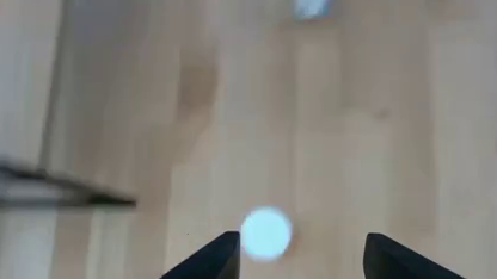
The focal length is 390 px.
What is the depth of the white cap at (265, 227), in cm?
33.9
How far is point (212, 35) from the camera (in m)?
0.461
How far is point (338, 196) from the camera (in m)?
0.399
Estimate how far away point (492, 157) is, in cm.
37.9
